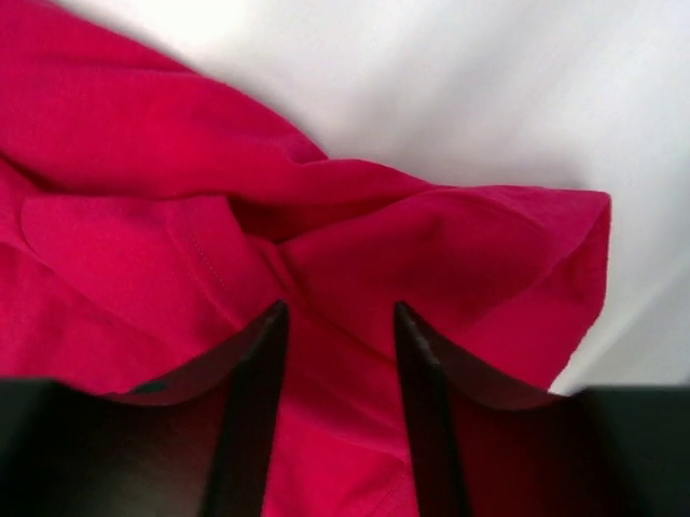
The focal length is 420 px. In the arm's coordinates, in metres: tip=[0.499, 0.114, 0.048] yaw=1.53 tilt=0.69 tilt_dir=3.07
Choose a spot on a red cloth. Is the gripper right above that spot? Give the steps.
Red cloth: pixel (166, 207)
Going straight down, the gripper lands at: (338, 298)
Offset right in the picture ≈ -0.061 m
Offset up in the picture ≈ 0.036 m
Picture right, in the arm's axes = (cos(yaw), sin(yaw)) = (cos(1.53), sin(1.53)) = (0.041, 0.999)
Picture up, in the arm's axes = (-sin(yaw), cos(yaw)) = (-0.999, 0.041)
Move = offset right * picture right + offset up * picture up = -0.061 * (0.041, 0.999) + 0.036 * (-0.999, 0.041) = (-0.038, -0.059) m
New position = tip + move = (0.499, 0.114) + (-0.038, -0.059) = (0.461, 0.055) m
Distance to move = sqrt((-0.038)^2 + (-0.059)^2) = 0.070 m
Lined up (within 0.02 m)? 0.070 >= 0.02, so no
